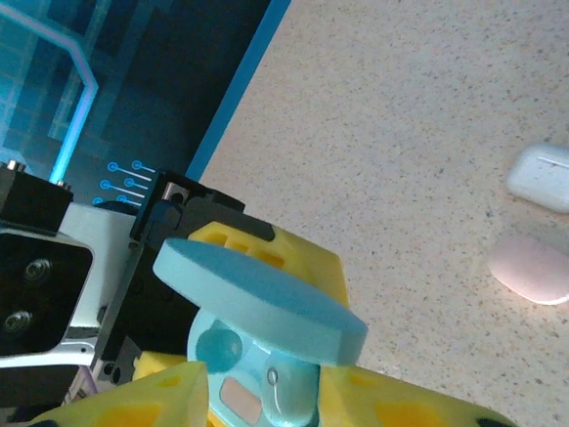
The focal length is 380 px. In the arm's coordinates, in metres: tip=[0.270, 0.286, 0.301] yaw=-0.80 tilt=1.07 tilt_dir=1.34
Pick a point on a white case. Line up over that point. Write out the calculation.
White case: pixel (542, 176)
Spot straight below the gripper: (286, 380)
Gap right in the picture ≈ 0.042 m
Gap up in the picture ≈ 0.147 m
Picture right, in the arm's axes = (cos(yaw), sin(yaw)) = (cos(-0.80), sin(-0.80)) = (0.697, -0.717)
Picture up, in the arm's axes = (-sin(yaw), cos(yaw)) = (0.717, 0.697)
Move = gap right × picture right + gap up × picture up = 0.042 × (0.697, -0.717) + 0.147 × (0.717, 0.697) = (0.135, 0.072) m
Target = tip + move = (0.270, 0.286) + (0.135, 0.072) = (0.405, 0.358) m
Distance to move = √(0.135² + 0.072²) = 0.153 m
Lined up before the move (within 0.02 m)? 0.153 ≥ 0.02, so no
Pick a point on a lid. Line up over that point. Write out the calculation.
Lid: pixel (256, 298)
Spot straight below the gripper: (286, 380)
Gap right in the picture ≈ 0.015 m, ignoring height (the point only appears left of the landing spot because of the viewpoint)
Gap up in the picture ≈ 0.016 m
Picture right, in the arm's axes = (cos(yaw), sin(yaw)) = (cos(-0.80), sin(-0.80)) = (0.697, -0.717)
Picture up, in the arm's axes = (-sin(yaw), cos(yaw)) = (0.717, 0.697)
Move = gap right × picture right + gap up × picture up = 0.015 × (0.697, -0.717) + 0.016 × (0.717, 0.697) = (0.022, 0.000) m
Target = tip + move = (0.270, 0.286) + (0.022, 0.000) = (0.292, 0.286) m
Distance to move = √(0.022² + 0.000²) = 0.022 m
Lined up before the move (within 0.02 m)? 0.022 ≥ 0.02, so no
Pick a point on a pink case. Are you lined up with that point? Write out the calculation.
Pink case: pixel (530, 269)
Spot straight below the gripper: (286, 380)
Gap right in the picture ≈ 0.019 m
Gap up in the picture ≈ 0.077 m
Picture right, in the arm's axes = (cos(yaw), sin(yaw)) = (cos(-0.80), sin(-0.80)) = (0.697, -0.717)
Picture up, in the arm's axes = (-sin(yaw), cos(yaw)) = (0.717, 0.697)
Move = gap right × picture right + gap up × picture up = 0.019 × (0.697, -0.717) + 0.077 × (0.717, 0.697) = (0.068, 0.040) m
Target = tip + move = (0.270, 0.286) + (0.068, 0.040) = (0.338, 0.326) m
Distance to move = √(0.068² + 0.040²) = 0.079 m
Lined up (within 0.02 m)? 0.079 ≥ 0.02, so no
